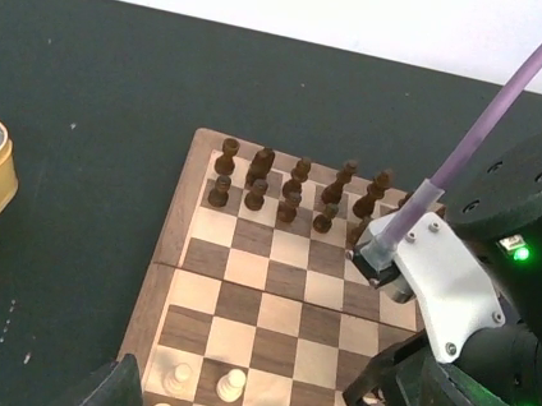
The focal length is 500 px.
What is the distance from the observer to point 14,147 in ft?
1.325

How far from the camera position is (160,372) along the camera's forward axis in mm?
308

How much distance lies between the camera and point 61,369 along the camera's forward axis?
31.5 centimetres

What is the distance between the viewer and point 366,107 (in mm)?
568

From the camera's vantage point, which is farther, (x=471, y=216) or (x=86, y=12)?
(x=86, y=12)

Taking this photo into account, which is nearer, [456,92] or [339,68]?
[339,68]

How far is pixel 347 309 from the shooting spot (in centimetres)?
37.2

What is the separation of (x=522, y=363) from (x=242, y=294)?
0.200 meters

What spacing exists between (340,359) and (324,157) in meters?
0.217

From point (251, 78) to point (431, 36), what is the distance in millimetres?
267

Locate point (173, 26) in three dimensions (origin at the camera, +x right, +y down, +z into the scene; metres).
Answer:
(-0.108, -0.195, 0.557)

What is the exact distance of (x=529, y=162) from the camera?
164 mm

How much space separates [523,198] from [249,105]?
0.393 m

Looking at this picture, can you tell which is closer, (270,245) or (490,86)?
(270,245)

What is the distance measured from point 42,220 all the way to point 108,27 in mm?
247

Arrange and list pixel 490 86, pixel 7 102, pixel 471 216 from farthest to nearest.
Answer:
pixel 490 86 > pixel 7 102 > pixel 471 216

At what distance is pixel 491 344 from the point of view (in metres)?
0.215

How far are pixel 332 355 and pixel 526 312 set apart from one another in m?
0.202

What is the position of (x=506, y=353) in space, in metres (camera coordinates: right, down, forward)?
(0.099, 0.063, 0.206)

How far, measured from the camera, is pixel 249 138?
19.09 inches

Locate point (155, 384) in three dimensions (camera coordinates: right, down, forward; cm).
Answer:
(-7.0, 11.1, 30.2)

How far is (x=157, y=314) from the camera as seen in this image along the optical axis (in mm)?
329

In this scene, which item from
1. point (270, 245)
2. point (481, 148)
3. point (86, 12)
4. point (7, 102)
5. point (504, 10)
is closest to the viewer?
point (270, 245)
